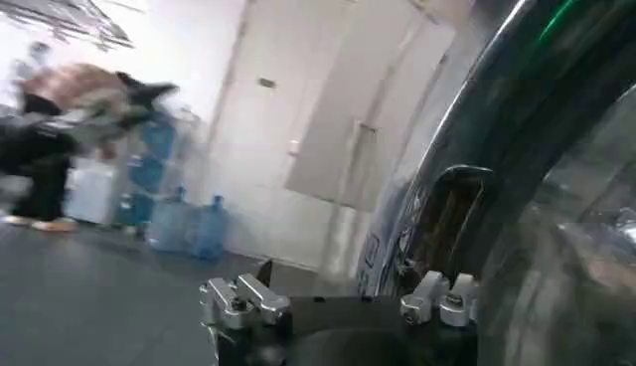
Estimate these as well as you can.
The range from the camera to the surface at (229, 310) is thirteen centimetres.
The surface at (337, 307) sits fifteen centimetres from the camera.
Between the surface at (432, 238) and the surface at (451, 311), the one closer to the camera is the surface at (451, 311).
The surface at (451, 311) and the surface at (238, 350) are nine centimetres apart.
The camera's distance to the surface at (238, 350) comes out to twelve centimetres.
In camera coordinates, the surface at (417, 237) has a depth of twenty-one centimetres.
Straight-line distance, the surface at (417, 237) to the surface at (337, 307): eight centimetres.
